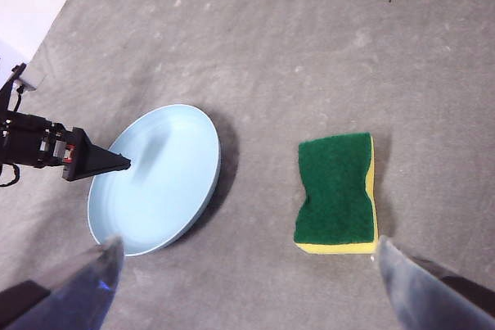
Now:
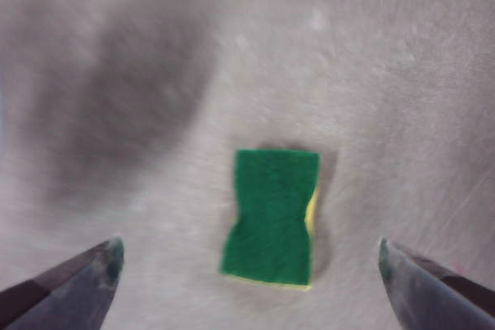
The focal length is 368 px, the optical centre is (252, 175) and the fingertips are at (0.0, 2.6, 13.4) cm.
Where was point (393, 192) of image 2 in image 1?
[449, 159]
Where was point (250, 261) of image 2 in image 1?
[318, 227]
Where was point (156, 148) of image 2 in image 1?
[238, 162]
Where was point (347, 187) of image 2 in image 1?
[404, 162]
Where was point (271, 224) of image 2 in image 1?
[334, 195]
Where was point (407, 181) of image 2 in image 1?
[460, 148]
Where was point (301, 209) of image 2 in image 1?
[360, 180]
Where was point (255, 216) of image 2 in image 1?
[319, 191]
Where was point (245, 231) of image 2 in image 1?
[311, 205]
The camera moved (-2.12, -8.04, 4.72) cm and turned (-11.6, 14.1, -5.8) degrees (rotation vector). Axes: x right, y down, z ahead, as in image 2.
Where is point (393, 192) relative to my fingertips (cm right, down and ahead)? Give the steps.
In image 1: (449, 159)
Lens distortion: small
Without the rotation = (449, 159) rotated by (11.6, -14.1, 5.8) degrees = (351, 102)
Parallax in y = 102 − 192 = -90 px
Pixels from centre = 102 − 175 = -73 px
Depth = (focal length × move down − pixels from centre × move ahead) / parallax = (368 × (-8.04) − (-73) × 4.72) / (-90) = (-2958.72 − (-344.56)) / (-90) = -2614.16 / (-90) = 29.0 cm
Right of the camera = (x − centre x) × depth / focal length = (393 − 252) × 29.0 / 368 = 11.1 cm
Down from the camera = (y − centre y) × depth / focal length = (192 − 175) × 29.0 / 368 = 1.3 cm
Offset = (right, down, depth) − fingertips = (11.1, 1.3, 29.0) − (0.0, 2.6, 13.4) = (11.1, -1.3, 15.6) cm
Between the fingers? no
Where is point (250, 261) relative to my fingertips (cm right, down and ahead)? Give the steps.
In image 1: (318, 227)
Lens distortion: small
Without the rotation = (318, 227) rotated by (11.6, -14.1, 5.8) degrees = (225, 153)
Parallax in y = 153 − 261 = -108 px
Pixels from centre = 153 − 175 = -22 px
Depth = (focal length × move down − pixels from centre × move ahead) / parallax = (368 × (-8.04) − (-22) × 4.72) / (-108) = (-2958.72 − (-103.84)) / (-108) = -2854.88 / (-108) = 26.4 cm
Right of the camera = (x − centre x) × depth / focal length = (250 − 252) × 26.4 / 368 = -0.1 cm
Down from the camera = (y − centre y) × depth / focal length = (261 − 175) × 26.4 / 368 = 6.2 cm
Offset = (right, down, depth) − fingertips = (-0.1, 6.2, 26.4) − (0.0, 2.6, 13.4) = (-0.1, 3.6, 13.0) cm
Between the fingers? no
